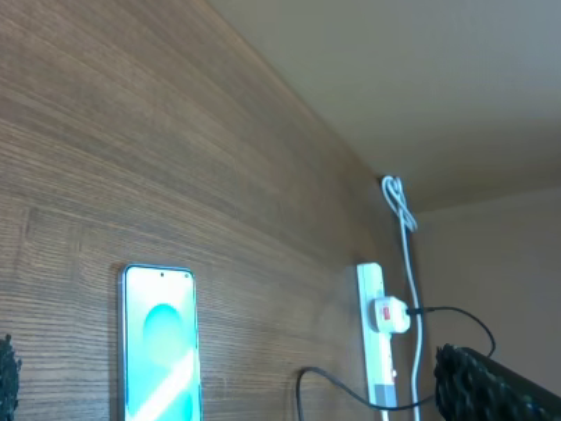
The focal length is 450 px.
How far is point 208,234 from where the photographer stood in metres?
0.387

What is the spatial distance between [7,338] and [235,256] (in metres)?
0.224

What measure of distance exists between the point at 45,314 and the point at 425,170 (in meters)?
0.801

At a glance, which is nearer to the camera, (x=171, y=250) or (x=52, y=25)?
(x=52, y=25)

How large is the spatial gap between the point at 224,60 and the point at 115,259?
273 mm

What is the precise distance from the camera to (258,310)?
0.431 metres

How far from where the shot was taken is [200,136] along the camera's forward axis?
0.408 m

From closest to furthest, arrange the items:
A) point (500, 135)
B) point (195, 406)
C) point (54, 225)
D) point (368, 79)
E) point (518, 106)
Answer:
point (54, 225) < point (195, 406) < point (368, 79) < point (518, 106) < point (500, 135)

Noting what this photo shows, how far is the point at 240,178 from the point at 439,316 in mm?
735

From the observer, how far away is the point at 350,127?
0.741 m

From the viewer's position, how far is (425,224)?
3.576 ft

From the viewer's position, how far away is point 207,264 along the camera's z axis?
376mm

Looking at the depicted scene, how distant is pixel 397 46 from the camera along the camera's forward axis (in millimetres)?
565

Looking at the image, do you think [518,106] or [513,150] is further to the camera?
[513,150]

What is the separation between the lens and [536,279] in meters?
0.955

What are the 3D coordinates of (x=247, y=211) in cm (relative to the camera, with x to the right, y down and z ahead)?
(-3.4, 0.1, 45.3)

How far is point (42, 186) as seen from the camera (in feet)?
0.826

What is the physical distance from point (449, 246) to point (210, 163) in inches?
31.09

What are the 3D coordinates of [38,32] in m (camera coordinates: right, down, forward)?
(-0.155, -0.114, 0.272)

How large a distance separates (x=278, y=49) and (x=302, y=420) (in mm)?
421

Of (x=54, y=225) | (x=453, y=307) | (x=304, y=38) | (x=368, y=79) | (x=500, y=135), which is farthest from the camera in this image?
(x=453, y=307)

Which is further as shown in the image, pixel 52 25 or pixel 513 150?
pixel 513 150

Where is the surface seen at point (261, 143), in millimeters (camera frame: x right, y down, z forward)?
(-23, -76, 514)
